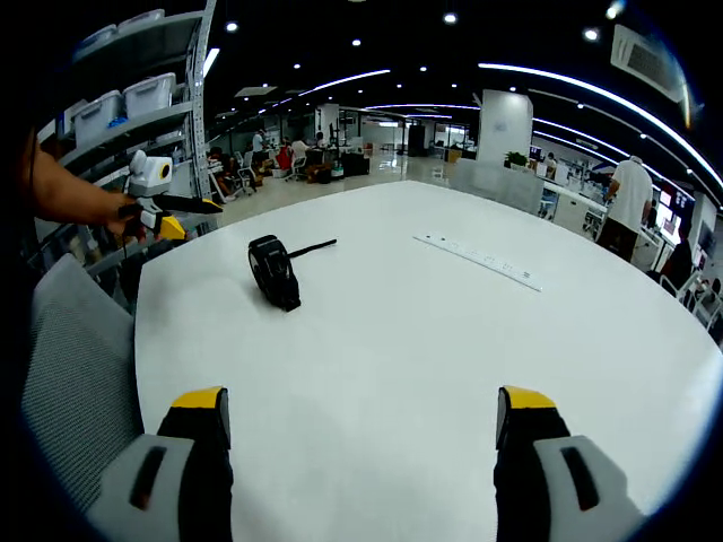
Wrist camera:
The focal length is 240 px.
1. How far is the point at (521, 352) from me, looking through this camera? Give it in mm. A rough figure will do.
It's roughly 246 millimeters from the lens.
2. Which lies at a shorter distance from the camera: the point at (244, 256) or the point at (505, 334)?
The point at (505, 334) is closer.
3. Depth estimate for the point at (224, 127), please. Give it in mm. A rough figure will do.
Roughly 4947 millimeters from the viewpoint.
4. For this image, determine the depth of the point at (354, 157). Give it in mm. A rough figure will do.
Somewhere near 4721 millimeters.
5. Depth to the point at (423, 264), please. Give it in mm. A rough figure will do.
Around 426 millimeters.
6. need distance the point at (224, 127) to the point at (521, 352)
Give it in mm. A rough figure will do.
Just about 7730 millimeters.
7. I'd like the distance from the camera to the point at (247, 405). Give it in mm. A rough figure will do.
Somewhere near 195 millimeters.
8. Distance from the point at (505, 334) to the point at (423, 264)? Give it in mm. A rough figure will do.
~200 millimeters
